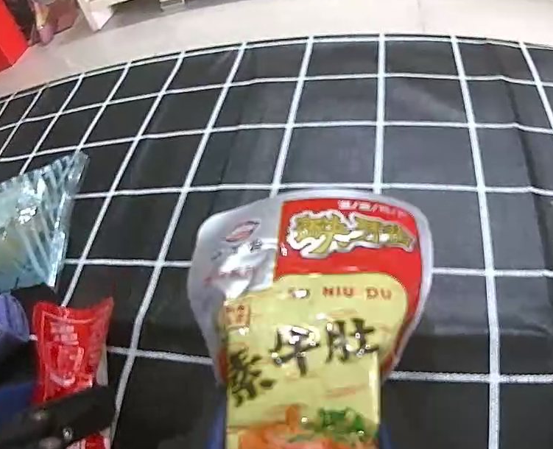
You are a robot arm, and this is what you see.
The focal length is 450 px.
- depth to the spot at (155, 85): 12.7 inches.
- depth to the spot at (526, 347): 6.0 inches.
- depth to the spot at (86, 82): 14.2 inches.
- depth to the spot at (434, 130): 9.2 inches.
- depth to the spot at (187, 265): 8.4 inches.
